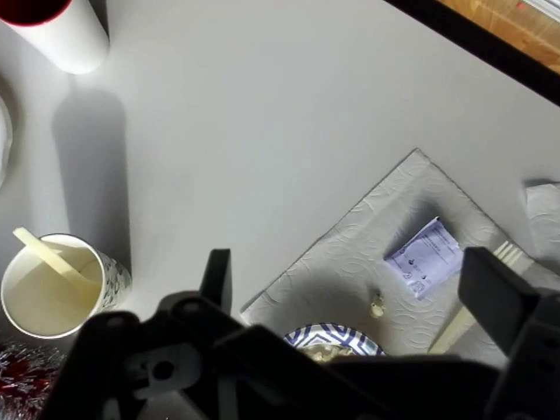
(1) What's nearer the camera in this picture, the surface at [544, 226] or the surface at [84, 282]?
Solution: surface at [84, 282]
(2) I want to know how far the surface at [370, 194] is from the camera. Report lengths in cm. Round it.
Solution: 49
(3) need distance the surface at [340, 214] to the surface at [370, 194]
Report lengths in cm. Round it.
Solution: 4
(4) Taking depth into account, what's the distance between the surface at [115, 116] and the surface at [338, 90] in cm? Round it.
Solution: 27
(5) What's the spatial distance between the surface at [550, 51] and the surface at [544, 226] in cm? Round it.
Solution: 21
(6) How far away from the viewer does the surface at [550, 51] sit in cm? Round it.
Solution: 52
